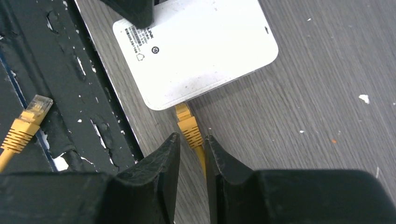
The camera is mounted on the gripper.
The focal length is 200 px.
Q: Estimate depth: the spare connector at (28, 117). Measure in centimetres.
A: The depth is 14 cm.
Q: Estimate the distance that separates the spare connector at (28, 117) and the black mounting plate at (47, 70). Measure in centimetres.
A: Somewhere around 4 cm.
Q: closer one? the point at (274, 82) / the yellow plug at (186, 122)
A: That's the yellow plug at (186, 122).
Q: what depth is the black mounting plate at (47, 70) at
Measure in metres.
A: About 0.16 m from the camera.
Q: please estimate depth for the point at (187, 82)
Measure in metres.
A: 0.14 m, roughly.
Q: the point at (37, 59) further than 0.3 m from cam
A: nope
